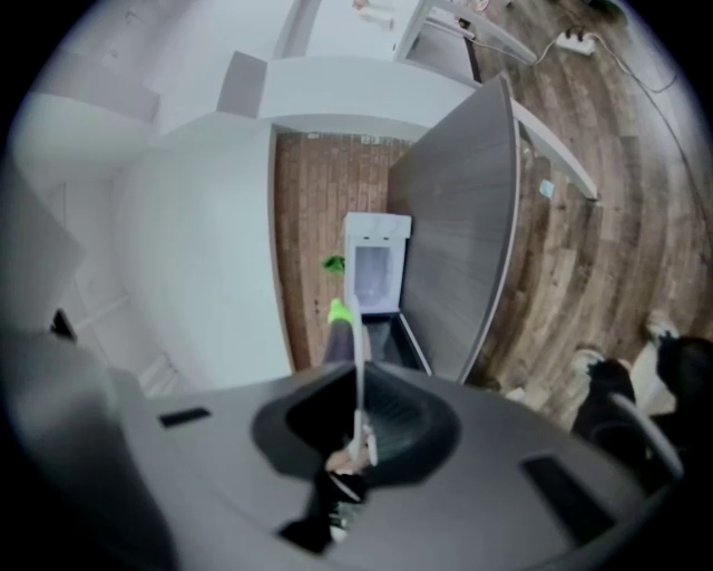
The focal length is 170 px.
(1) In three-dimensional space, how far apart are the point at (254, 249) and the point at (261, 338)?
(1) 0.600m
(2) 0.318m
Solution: (1) 0.600m
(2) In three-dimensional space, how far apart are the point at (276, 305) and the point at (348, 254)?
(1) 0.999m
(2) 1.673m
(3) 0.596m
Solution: (3) 0.596m
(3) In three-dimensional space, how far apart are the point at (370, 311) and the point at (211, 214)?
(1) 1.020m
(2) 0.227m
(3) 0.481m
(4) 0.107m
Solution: (1) 1.020m
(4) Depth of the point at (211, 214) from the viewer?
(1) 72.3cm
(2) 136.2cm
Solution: (1) 72.3cm
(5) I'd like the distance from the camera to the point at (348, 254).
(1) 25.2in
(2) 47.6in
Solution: (1) 25.2in
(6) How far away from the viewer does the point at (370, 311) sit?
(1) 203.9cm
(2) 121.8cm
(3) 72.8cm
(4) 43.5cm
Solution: (3) 72.8cm
